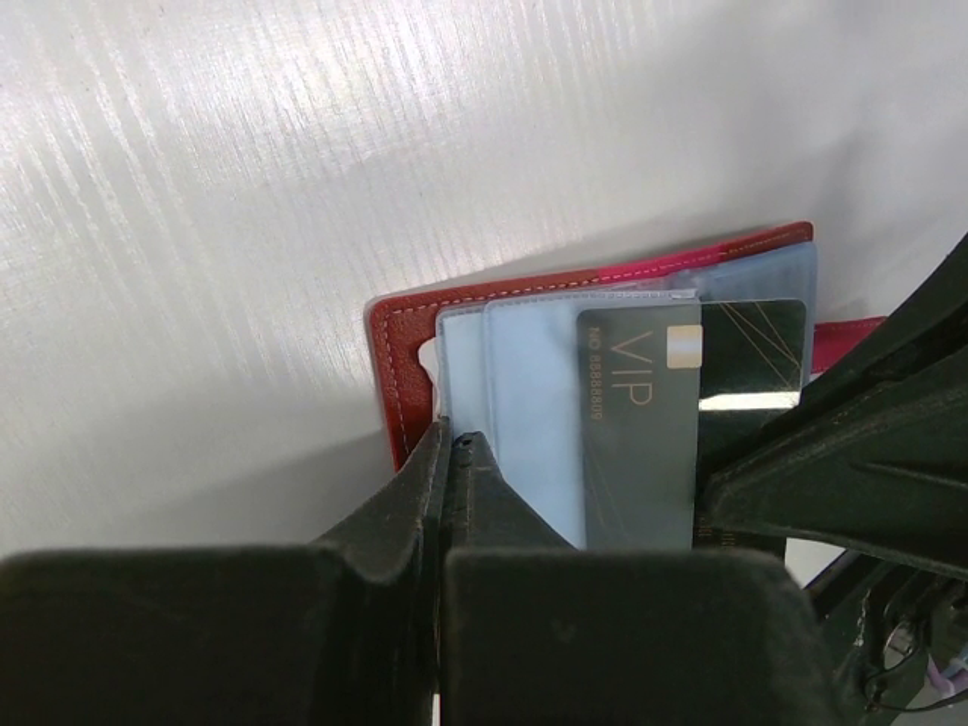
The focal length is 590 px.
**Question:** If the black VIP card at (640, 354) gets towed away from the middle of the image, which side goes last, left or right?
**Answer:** left

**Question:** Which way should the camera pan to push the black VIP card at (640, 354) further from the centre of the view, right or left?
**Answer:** left

